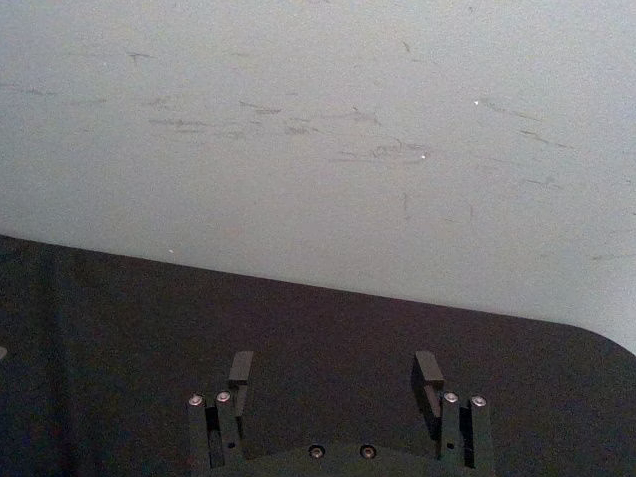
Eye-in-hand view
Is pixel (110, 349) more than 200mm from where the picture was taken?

Yep

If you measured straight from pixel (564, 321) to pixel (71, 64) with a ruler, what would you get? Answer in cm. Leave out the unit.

57.2

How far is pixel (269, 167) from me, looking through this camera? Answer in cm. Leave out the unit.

39.4

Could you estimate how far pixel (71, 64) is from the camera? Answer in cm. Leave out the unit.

38.1

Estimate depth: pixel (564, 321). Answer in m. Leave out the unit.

0.422

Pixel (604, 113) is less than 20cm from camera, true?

Nope

